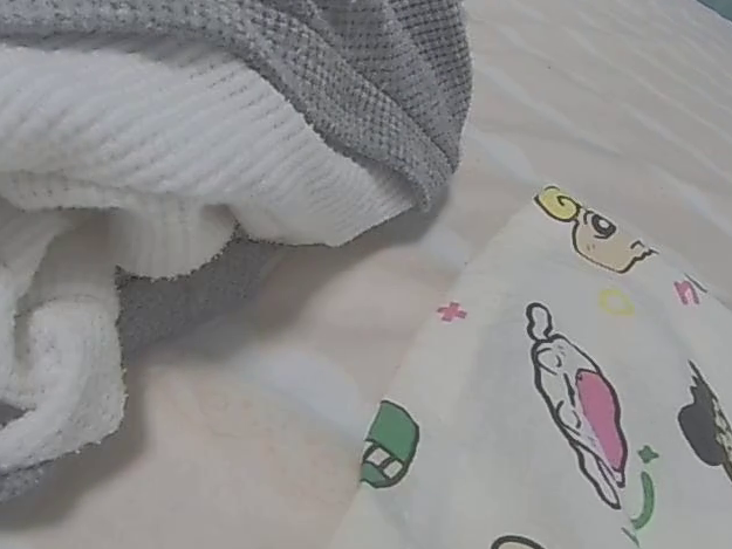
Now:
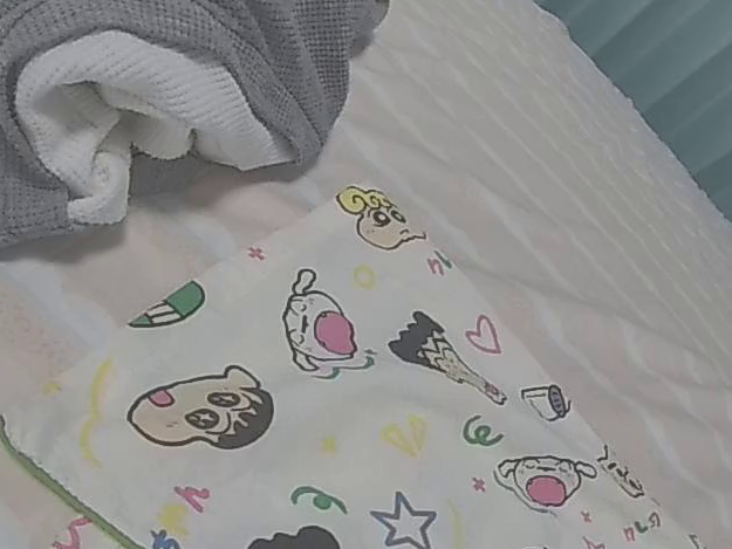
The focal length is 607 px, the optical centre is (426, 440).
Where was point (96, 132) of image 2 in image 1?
[10, 275]
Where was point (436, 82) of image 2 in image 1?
[559, 52]
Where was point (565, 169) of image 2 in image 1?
out of view
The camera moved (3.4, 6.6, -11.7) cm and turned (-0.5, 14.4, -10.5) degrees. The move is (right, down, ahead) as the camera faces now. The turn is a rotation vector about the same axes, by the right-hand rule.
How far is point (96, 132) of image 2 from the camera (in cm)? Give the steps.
Same point in image 1: (10, 275)
Lens distortion: too large to triangulate
Estimated depth ~ 18.5 cm
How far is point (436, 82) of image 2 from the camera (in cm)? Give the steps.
Same point in image 1: (559, 52)
Lens distortion: too large to triangulate
Estimated depth ~ 48.3 cm
